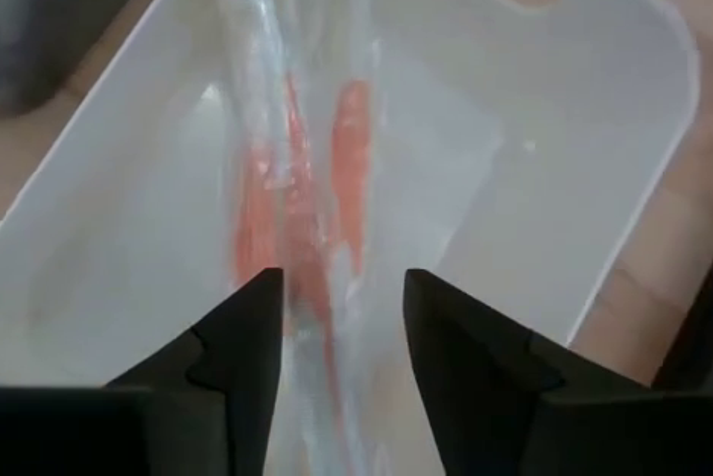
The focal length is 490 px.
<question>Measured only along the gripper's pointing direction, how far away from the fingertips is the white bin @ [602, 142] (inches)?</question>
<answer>4.4 in or so.</answer>
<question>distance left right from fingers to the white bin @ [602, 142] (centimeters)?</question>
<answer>12.0 cm right, approximately.</answer>
